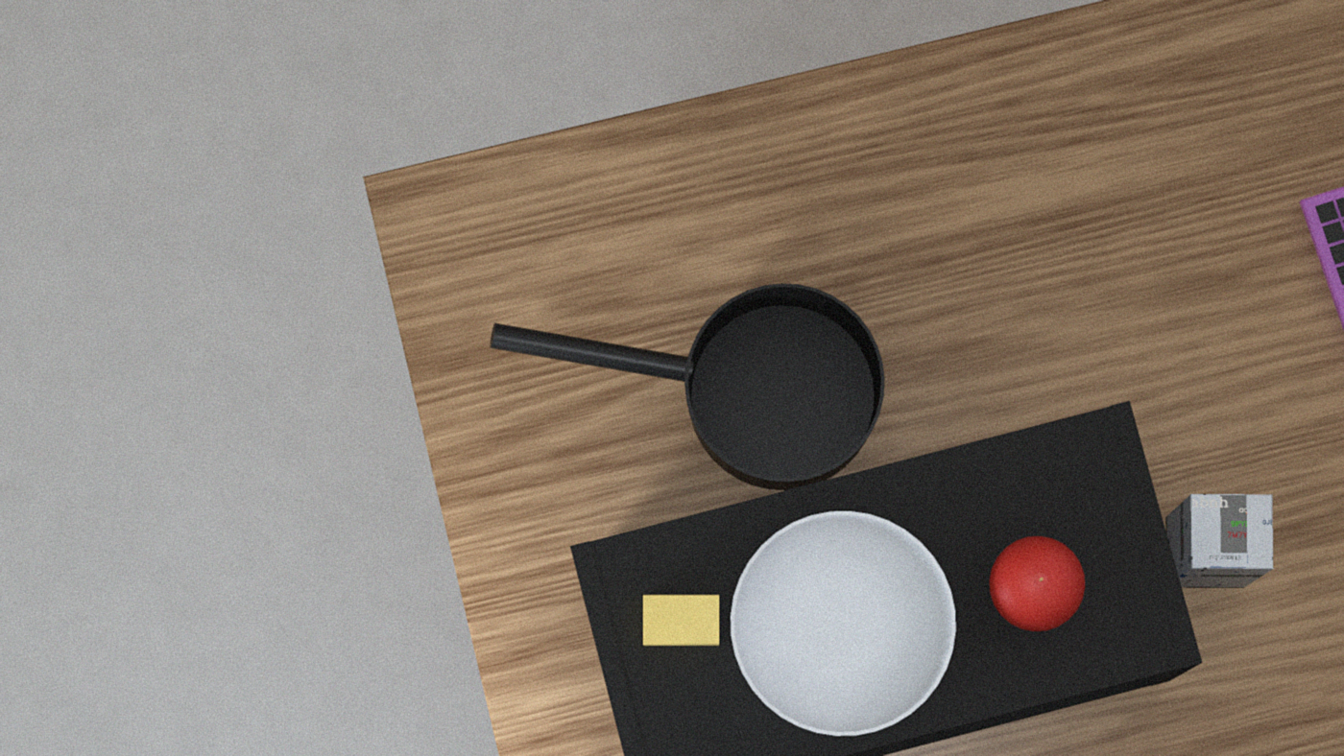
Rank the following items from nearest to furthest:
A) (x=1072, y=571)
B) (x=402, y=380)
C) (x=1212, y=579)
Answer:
1. (x=1072, y=571)
2. (x=1212, y=579)
3. (x=402, y=380)

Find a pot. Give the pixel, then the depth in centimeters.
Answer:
(757, 381), 368.7 centimeters

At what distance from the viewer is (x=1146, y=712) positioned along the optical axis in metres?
3.651

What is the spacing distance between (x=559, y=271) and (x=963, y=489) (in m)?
0.470

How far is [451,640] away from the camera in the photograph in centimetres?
428.8

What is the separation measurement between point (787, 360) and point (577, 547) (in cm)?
35.2

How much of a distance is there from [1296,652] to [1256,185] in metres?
0.410

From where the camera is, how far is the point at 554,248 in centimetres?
370.8

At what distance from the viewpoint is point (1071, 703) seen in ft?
11.928

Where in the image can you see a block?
(681, 620)

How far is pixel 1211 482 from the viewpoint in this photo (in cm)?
367.7

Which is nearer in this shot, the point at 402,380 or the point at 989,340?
the point at 989,340

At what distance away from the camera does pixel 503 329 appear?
3.574 metres

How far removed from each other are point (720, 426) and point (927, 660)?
1.259 feet

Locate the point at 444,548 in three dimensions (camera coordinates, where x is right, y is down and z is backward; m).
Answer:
(-0.231, 0.173, -4.300)

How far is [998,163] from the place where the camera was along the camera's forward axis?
3715mm

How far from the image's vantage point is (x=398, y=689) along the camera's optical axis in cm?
428.1

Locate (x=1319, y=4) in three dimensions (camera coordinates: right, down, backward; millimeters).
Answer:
(570, -329, -3732)

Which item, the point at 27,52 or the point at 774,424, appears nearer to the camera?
the point at 774,424
